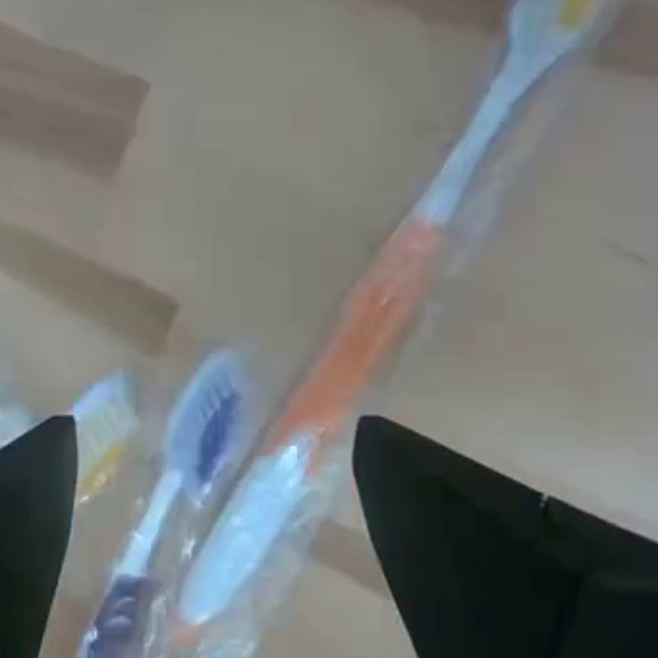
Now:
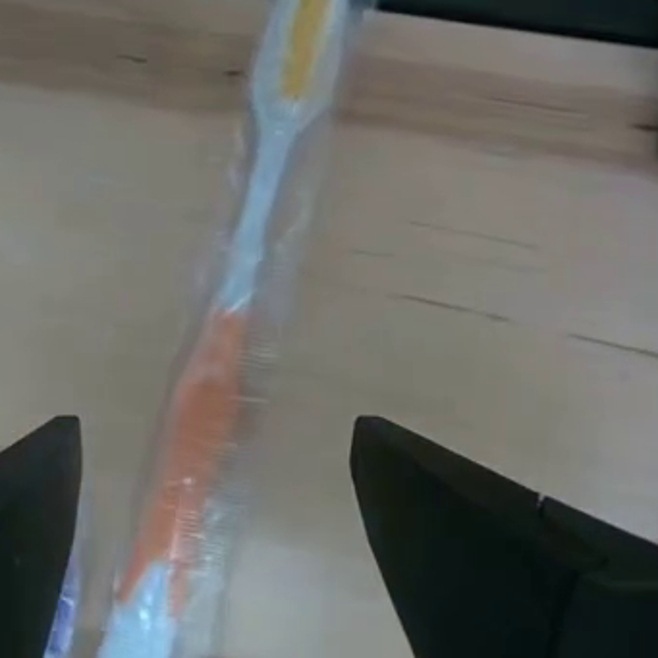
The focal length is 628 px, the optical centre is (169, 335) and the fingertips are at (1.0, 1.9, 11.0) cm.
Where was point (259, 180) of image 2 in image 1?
[494, 104]
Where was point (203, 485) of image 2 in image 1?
[364, 374]
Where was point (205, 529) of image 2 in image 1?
[354, 411]
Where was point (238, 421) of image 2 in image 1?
[408, 324]
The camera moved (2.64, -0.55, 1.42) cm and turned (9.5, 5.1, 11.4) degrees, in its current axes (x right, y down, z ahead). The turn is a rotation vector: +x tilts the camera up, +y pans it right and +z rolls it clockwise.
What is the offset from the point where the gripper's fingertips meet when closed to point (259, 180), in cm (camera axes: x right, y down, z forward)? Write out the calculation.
Same point in image 1: (494, 104)
Lens distortion: small
Without the rotation = (494, 104) rotated by (-9.5, -5.1, -11.4) degrees = (375, 174)
Disparity in x = 375 − 259 = 116 px
Pixels from centre = 375 − 169 = 206 px
Depth = (focal length × move right − pixels from centre × move ahead) / disparity = (628 × 2.64 − 206 × 1.42) / 116 = (1657.92 − 292.52) / 116 = 1365.4 / 116 = 11.8 cm
Right of the camera = (x − centre x) × depth / focal length = (259 − 169) × 11.8 / 628 = 1.7 cm
Down from the camera = (y − centre y) × depth / focal length = (180 − 335) × 11.8 / 628 = -2.9 cm
Offset = (right, down, depth) − fingertips = (1.7, -2.9, 11.8) − (1.0, 1.9, 11.0) = (0.7, -4.8, 0.8) cm
Between the fingers? no
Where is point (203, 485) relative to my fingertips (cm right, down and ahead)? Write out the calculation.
Same point in image 1: (364, 374)
Lens distortion: small
Without the rotation = (364, 374) rotated by (-9.5, -5.1, -11.4) degrees = (322, 444)
Disparity in x = 322 − 203 = 119 px
Pixels from centre = 322 − 169 = 153 px
Depth = (focal length × move right − pixels from centre × move ahead) / disparity = (628 × 2.64 − 153 × 1.42) / 119 = (1657.92 − 217.26) / 119 = 1440.66 / 119 = 12.1 cm
Right of the camera = (x − centre x) × depth / focal length = (203 − 169) × 12.1 / 628 = 0.7 cm
Down from the camera = (y − centre y) × depth / focal length = (485 − 335) × 12.1 / 628 = 2.9 cm
Offset = (right, down, depth) − fingertips = (0.7, 2.9, 12.1) − (1.0, 1.9, 11.0) = (-0.3, 1.0, 1.1) cm
Between the fingers? maybe
